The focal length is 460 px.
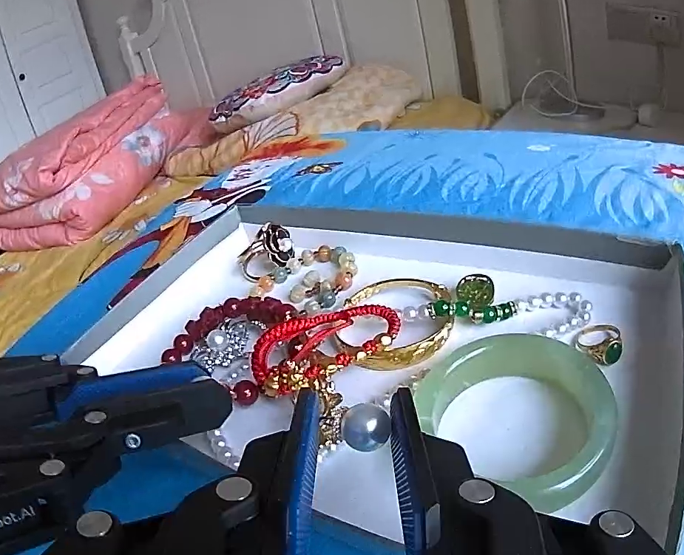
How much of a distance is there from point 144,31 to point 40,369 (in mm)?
1955

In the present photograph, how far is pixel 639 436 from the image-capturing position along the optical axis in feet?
0.451

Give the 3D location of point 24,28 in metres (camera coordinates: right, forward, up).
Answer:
(-1.527, 1.550, 1.209)

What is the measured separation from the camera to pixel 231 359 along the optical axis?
22.4 centimetres

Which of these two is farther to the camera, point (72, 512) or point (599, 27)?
point (599, 27)

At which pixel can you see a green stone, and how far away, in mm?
[601,344], 176 mm

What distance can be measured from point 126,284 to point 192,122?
1.076 metres

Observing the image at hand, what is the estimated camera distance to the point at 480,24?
93.0 centimetres

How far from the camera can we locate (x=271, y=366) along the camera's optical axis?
8.17 inches

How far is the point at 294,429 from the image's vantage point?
99 mm

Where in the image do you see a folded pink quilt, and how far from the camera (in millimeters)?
(76, 174), 949 millimeters

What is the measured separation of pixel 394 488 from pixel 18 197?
121.6 cm

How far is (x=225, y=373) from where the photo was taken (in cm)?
21.6

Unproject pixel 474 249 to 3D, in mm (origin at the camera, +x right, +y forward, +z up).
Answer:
(72, 241, 16)

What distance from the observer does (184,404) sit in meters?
0.140

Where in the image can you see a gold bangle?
(401, 355)

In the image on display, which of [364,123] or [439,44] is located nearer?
[364,123]

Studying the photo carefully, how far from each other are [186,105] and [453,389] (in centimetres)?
180.0

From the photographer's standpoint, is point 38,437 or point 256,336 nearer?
point 38,437

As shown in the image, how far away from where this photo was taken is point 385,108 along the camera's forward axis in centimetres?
100.0
